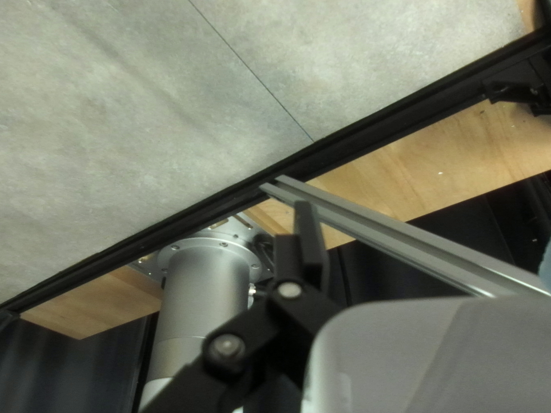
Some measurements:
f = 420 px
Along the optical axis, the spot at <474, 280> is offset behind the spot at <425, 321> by 144 mm.
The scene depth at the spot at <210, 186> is 401 mm.
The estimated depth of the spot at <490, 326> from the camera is 78 mm.
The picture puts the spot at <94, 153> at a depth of 369 mm.
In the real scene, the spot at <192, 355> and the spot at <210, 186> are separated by 160 mm, point to point.
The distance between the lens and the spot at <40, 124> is 343 mm.
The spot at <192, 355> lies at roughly 388 mm from the camera.
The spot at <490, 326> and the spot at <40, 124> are 368 mm apart.
